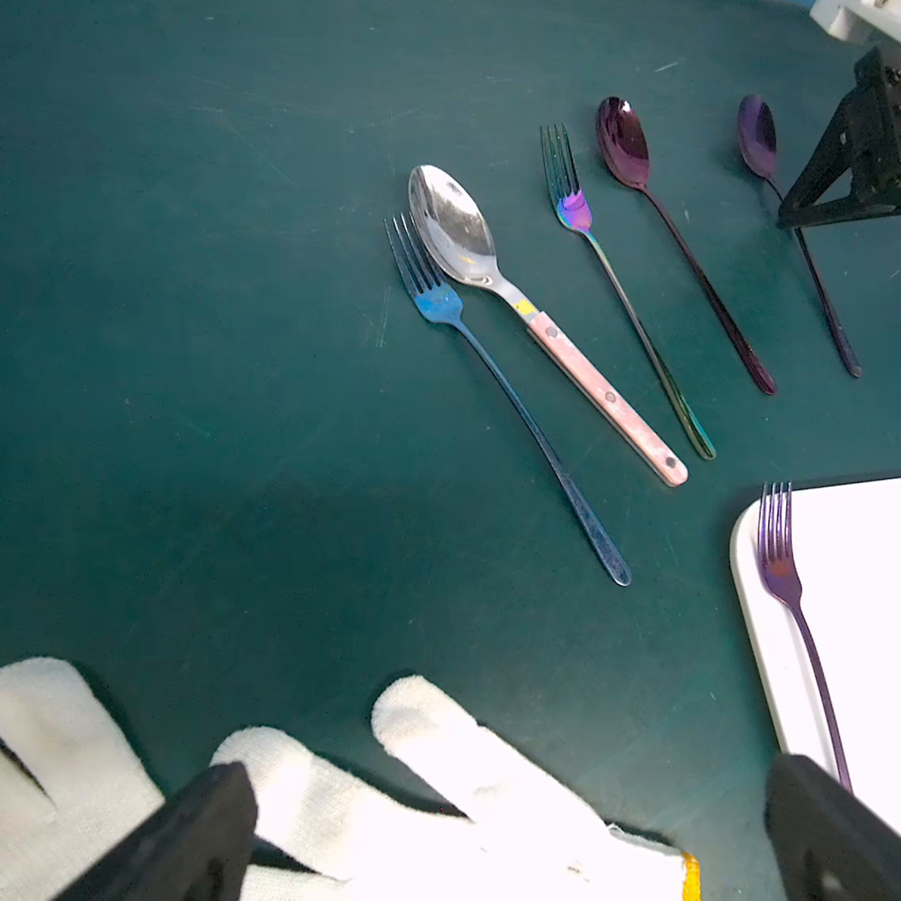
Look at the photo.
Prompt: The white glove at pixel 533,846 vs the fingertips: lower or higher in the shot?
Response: In the shot, the white glove at pixel 533,846 appears lower than the fingertips.

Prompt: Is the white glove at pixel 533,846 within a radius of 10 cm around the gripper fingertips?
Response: no

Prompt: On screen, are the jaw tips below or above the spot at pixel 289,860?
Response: In the image, the jaw tips are above the spot at pixel 289,860.

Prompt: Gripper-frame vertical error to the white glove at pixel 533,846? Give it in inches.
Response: The gripper should go 5.3 in down.

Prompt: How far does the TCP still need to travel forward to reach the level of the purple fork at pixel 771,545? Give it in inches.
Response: I'd say 6.6 in.

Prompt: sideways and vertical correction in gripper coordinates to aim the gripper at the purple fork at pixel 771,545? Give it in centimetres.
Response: Move 13.7 cm right and 7.8 cm down.

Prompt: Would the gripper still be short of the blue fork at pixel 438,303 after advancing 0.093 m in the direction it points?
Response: yes

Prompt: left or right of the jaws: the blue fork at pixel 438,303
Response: Looks like left.

